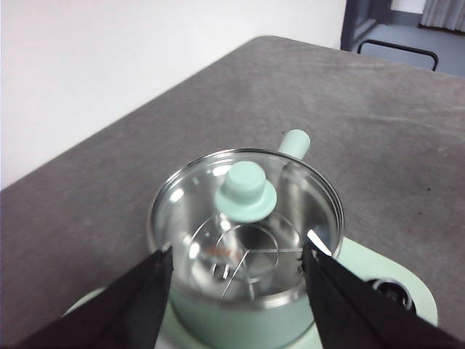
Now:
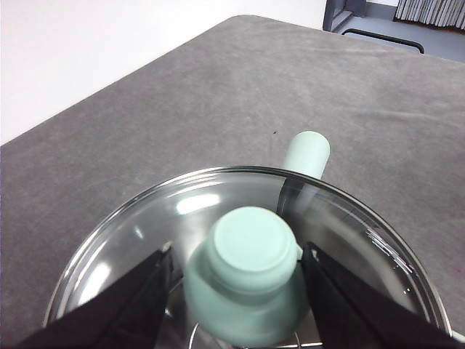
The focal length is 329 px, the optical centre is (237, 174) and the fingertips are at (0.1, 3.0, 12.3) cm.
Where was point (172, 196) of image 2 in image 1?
[211, 165]
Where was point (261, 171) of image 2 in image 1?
[260, 151]
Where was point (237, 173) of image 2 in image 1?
[246, 155]
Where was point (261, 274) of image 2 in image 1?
[249, 186]
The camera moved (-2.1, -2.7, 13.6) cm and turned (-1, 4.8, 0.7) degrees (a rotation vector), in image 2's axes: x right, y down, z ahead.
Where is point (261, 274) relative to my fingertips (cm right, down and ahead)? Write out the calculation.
In image 1: (249, 186)
Lens distortion: small
Corrected for the turn = (249, 186) rotated by (1, -4.8, -0.7) degrees = (222, 180)
Shift in y = 180 − 274 = -94 px
Pixels from centre = 180 − 174 = 6 px
Depth = (focal length × move down − pixels from centre × move ahead) / shift = (329 × (-2.7) − 6 × 13.6) / (-94) = (-888.3 − 81.6) / (-94) = -969.9 / (-94) = 10.3 cm
Right of the camera = (x − centre x) × depth / focal length = (261 − 237) × 10.3 / 329 = 0.8 cm
Down from the camera = (y − centre y) × depth / focal length = (274 − 174) × 10.3 / 329 = 3.1 cm
From the fingertips = (right, down, depth) − fingertips = (0.8, 3.1, 10.3) − (0.1, 3.0, 12.3) = (0.7, 0.1, -2.0) cm
Would closing now pinch that exact spot? yes
